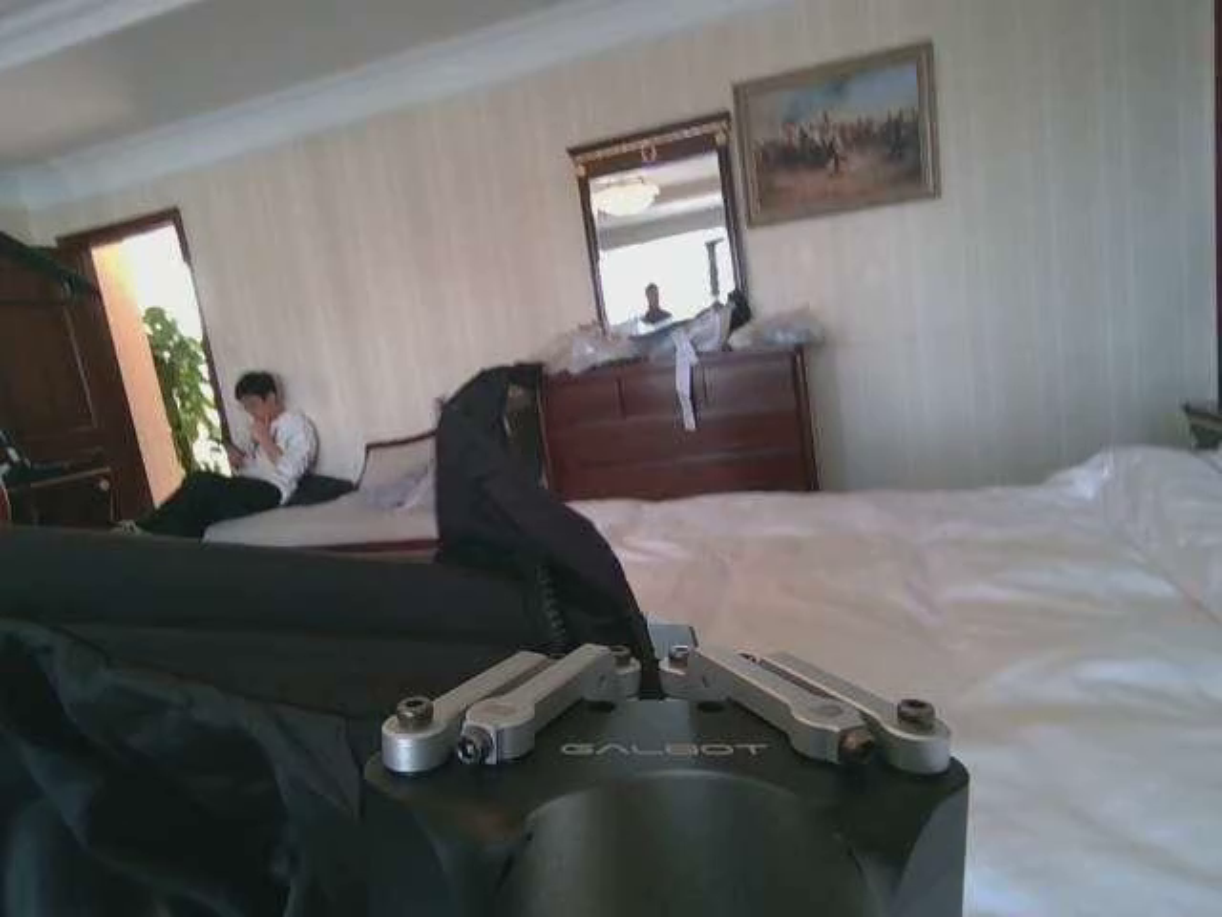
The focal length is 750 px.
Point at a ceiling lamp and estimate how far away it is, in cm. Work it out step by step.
Pixel: (625, 199)
Edges: (595, 205), (660, 189)
Apparent span = √((660 − 595)² + (205 − 189)²) = 67 px
Actual span ≈ 30.8 cm
Depth = focal length × actual span ÷ apparent span = 750 × 30.8 ÷ 67 = 344.8 cm
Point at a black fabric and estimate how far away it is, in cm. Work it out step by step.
Pixel: (210, 497)
Edges: (194, 471), (215, 523)
Apparent span = √((215 − 194)² + (523 − 471)²) = 56 px
Actual span ≈ 26.6 cm
Depth = focal length × actual span ÷ apparent span = 750 × 26.6 ÷ 56 = 356.2 cm
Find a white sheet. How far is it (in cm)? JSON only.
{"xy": [1051, 612], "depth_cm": 86.7}
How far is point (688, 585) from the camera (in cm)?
114.4
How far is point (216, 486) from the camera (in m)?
3.659
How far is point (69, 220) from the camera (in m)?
4.410
